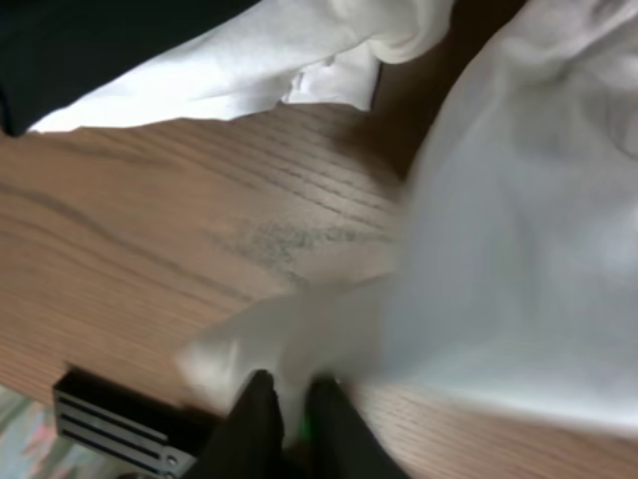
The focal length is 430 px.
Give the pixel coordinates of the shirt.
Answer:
(262, 353)

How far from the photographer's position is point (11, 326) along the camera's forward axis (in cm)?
34.2

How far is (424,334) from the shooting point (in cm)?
25.6

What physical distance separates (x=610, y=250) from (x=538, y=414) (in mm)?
111

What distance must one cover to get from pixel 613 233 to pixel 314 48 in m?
0.16

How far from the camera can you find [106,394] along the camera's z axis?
13.38 inches

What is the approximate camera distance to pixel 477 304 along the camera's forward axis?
23.9cm

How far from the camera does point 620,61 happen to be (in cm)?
18.1

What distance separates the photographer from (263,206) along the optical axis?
0.24 metres

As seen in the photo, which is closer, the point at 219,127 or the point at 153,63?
the point at 153,63

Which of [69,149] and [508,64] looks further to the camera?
[69,149]

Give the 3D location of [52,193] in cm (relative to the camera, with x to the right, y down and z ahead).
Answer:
(-17.7, -3.0, 27.4)

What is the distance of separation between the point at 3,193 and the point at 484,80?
1.007 feet

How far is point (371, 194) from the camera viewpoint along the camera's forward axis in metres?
0.23

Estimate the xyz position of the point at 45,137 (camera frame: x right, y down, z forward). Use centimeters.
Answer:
(-17.0, -6.3, 25.7)

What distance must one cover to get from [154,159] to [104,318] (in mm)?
141

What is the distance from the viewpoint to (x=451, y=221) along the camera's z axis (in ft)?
0.73

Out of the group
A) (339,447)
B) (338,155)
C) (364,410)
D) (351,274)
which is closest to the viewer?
(339,447)
